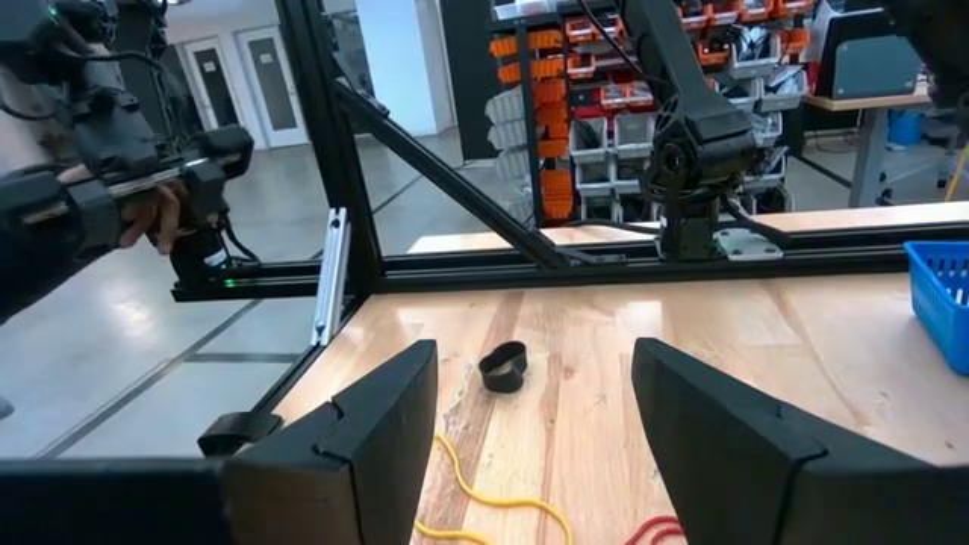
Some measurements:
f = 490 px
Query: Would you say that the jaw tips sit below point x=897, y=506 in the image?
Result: No
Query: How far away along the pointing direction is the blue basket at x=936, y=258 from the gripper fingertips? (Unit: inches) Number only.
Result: 10.5
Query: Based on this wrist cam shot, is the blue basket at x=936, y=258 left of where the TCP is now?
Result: No
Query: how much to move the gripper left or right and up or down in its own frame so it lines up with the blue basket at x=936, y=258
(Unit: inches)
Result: right 13.5, down 2.6
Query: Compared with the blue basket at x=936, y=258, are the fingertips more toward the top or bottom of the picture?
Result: Bottom
